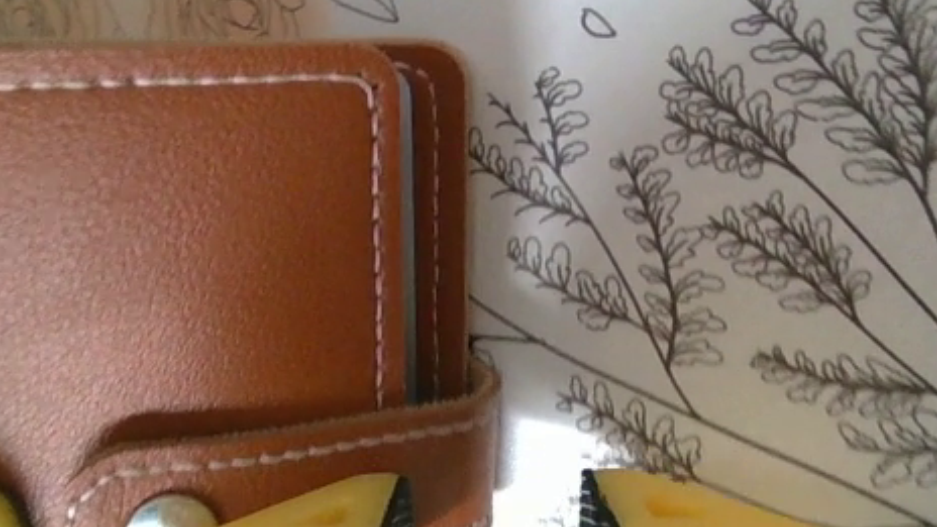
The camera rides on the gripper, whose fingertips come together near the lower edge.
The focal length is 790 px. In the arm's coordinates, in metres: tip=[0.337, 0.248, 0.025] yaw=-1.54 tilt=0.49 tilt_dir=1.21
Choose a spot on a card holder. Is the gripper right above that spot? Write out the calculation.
Card holder: pixel (124, 283)
Going straight down, the gripper lands at: (496, 507)
Error right in the picture: about -0.033 m
Error up in the picture: about 0.031 m
Picture right, in the arm's axes = (cos(yaw), sin(yaw)) = (cos(-1.54), sin(-1.54)) = (0.031, -1.000)
Picture up, in the arm's axes = (-sin(yaw), cos(yaw)) = (1.000, 0.031)
Move = error right * picture right + error up * picture up = -0.033 * (0.031, -1.000) + 0.031 * (1.000, 0.031) = (0.030, 0.034) m
New position = tip + move = (0.337, 0.248) + (0.030, 0.034) = (0.367, 0.282) m
Length of the move = sqrt(0.030^2 + 0.034^2) = 0.045 m
Lined up (within 0.02 m)? 0.045 >= 0.02, so no
